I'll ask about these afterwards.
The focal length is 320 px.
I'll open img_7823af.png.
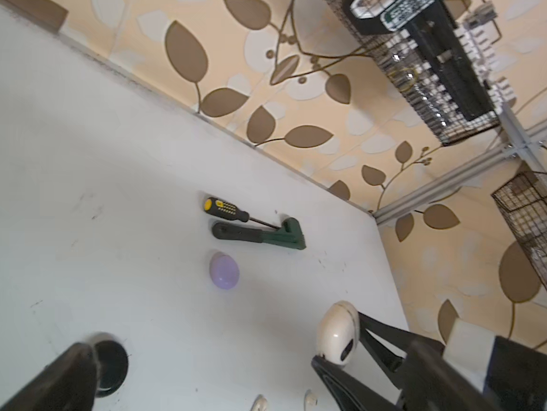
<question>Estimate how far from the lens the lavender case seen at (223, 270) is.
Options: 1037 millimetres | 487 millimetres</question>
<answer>487 millimetres</answer>
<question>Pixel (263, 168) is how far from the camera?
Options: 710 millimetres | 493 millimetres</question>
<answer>710 millimetres</answer>
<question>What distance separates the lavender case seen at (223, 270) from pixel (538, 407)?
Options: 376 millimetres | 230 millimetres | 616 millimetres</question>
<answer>376 millimetres</answer>
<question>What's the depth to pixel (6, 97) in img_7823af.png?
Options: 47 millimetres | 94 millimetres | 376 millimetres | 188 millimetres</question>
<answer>376 millimetres</answer>
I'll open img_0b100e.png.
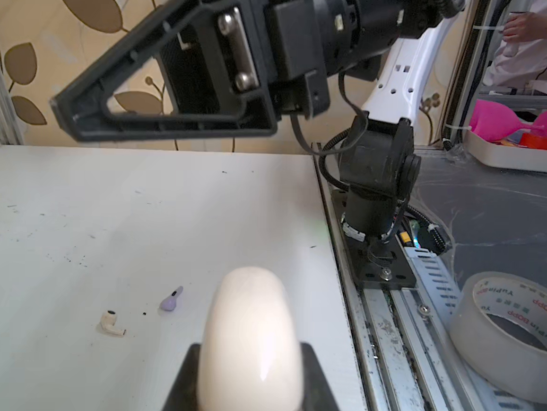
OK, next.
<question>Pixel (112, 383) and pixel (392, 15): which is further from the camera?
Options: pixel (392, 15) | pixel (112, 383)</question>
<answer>pixel (112, 383)</answer>
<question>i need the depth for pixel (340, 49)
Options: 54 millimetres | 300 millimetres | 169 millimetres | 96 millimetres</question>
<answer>169 millimetres</answer>
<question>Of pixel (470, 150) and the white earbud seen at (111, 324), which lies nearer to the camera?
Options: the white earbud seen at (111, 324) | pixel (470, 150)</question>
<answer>the white earbud seen at (111, 324)</answer>
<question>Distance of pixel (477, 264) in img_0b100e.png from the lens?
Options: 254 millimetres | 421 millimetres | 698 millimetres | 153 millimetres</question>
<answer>421 millimetres</answer>
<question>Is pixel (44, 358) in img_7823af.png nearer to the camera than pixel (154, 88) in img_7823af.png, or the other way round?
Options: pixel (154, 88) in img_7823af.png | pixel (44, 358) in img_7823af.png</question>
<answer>pixel (44, 358) in img_7823af.png</answer>
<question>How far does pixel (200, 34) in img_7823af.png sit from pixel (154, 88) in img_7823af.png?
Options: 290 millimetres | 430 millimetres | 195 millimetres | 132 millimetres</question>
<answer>132 millimetres</answer>
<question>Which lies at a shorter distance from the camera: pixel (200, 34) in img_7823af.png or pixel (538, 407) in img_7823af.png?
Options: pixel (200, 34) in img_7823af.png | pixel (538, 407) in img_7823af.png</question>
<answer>pixel (538, 407) in img_7823af.png</answer>
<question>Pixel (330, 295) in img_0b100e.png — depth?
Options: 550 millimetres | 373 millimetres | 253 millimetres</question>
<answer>373 millimetres</answer>
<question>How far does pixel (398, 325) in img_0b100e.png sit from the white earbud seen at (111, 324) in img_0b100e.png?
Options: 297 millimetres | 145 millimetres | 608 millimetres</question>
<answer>297 millimetres</answer>
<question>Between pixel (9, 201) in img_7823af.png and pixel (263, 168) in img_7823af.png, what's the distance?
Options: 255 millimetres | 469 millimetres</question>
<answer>469 millimetres</answer>
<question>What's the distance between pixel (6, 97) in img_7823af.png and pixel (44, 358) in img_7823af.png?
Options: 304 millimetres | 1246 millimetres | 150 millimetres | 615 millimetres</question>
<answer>304 millimetres</answer>
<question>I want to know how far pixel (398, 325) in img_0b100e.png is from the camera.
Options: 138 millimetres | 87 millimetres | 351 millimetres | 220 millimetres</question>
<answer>351 millimetres</answer>
